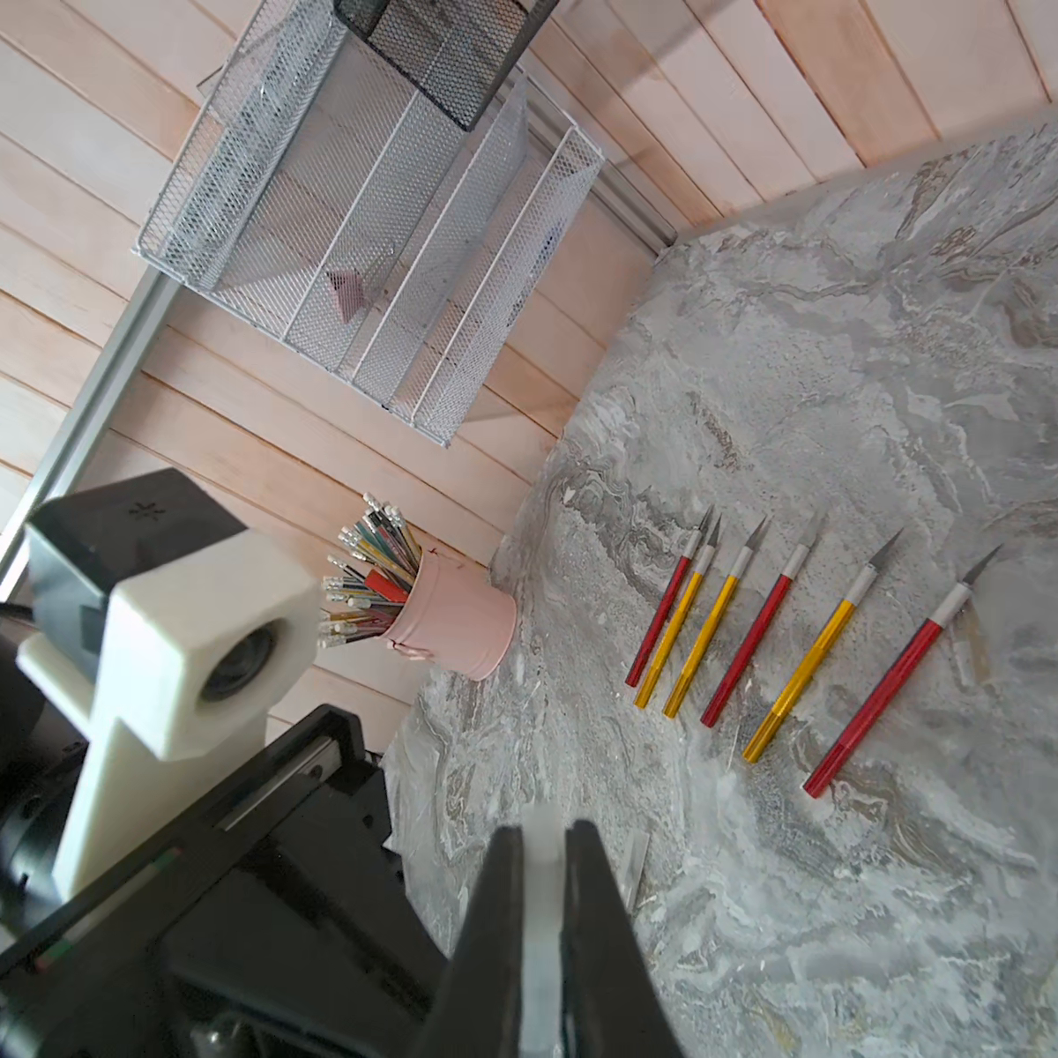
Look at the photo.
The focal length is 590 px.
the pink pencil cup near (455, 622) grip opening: 11.3 centimeters
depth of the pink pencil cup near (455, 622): 57.1 centimeters
